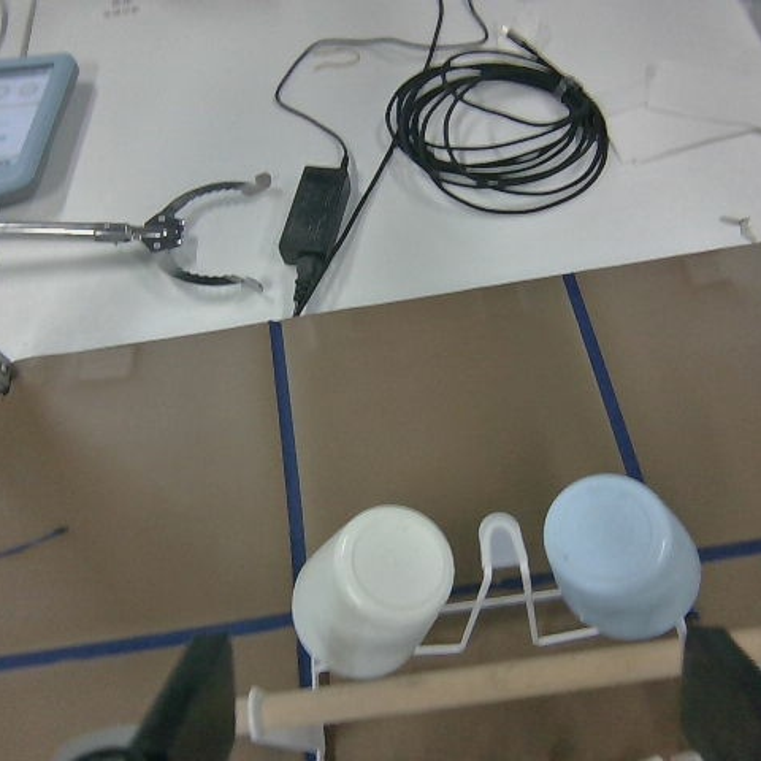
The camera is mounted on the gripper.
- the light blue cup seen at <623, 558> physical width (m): 0.090
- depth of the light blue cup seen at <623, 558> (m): 0.374
